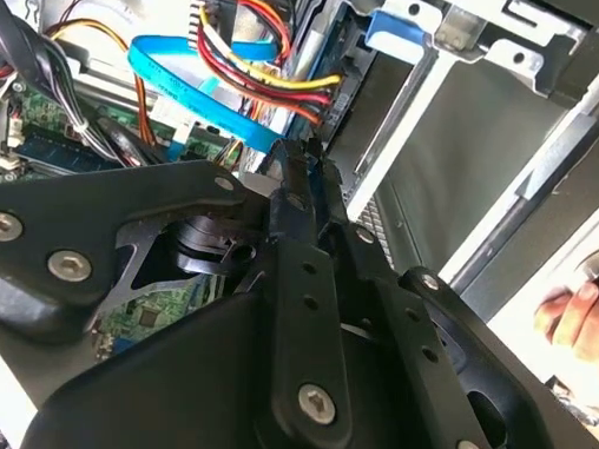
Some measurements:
quick q: the spot at (x=294, y=368) under 200 millimeters from the cam?
1. No
2. Yes
Answer: 2. Yes
Relative to the camera, is the spot at (x=309, y=325) farther off than the spot at (x=478, y=339)?
1. No
2. Yes
Answer: 1. No
What's the distance to the spot at (x=40, y=378) from the camera position?
1. 43 millimeters
2. 62 millimeters
Answer: 2. 62 millimeters
What's the front-to-back distance from the spot at (x=45, y=216) to the spot at (x=426, y=246), relative to the camera?
1. 171 millimeters
2. 110 millimeters
3. 267 millimeters
Answer: 1. 171 millimeters
The spot at (x=139, y=222) closer than 100 millimeters to the lens?
1. No
2. Yes
Answer: 2. Yes
Q: distance between the spot at (x=139, y=222) and the spot at (x=294, y=368)?
1. 195 millimeters
2. 89 millimeters
3. 41 millimeters
Answer: 3. 41 millimeters
